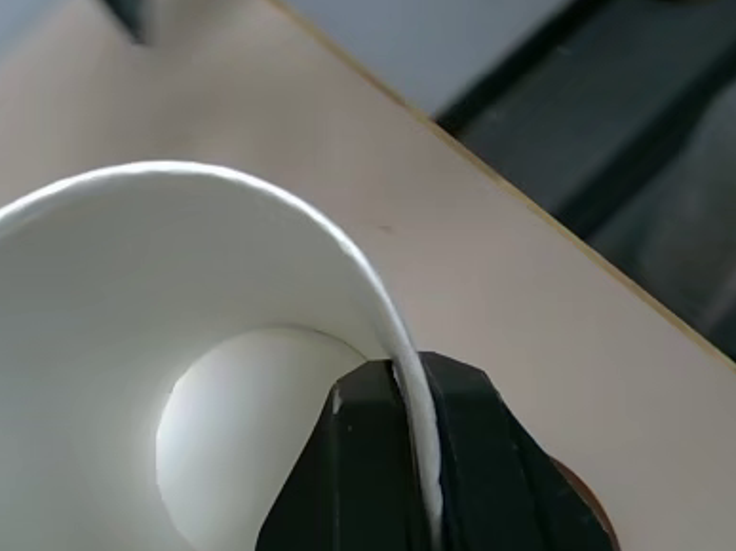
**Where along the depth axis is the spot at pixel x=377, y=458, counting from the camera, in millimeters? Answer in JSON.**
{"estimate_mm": 68}

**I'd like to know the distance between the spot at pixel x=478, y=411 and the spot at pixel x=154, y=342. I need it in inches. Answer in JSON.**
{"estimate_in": 2.9}

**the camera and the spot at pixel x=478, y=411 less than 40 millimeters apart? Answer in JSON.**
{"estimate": false}

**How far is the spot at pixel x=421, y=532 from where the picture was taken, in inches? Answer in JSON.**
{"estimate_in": 2.5}

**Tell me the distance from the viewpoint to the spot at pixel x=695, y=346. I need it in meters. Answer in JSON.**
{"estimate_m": 0.294}

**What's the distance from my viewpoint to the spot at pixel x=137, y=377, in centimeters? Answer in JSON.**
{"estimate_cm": 13.0}

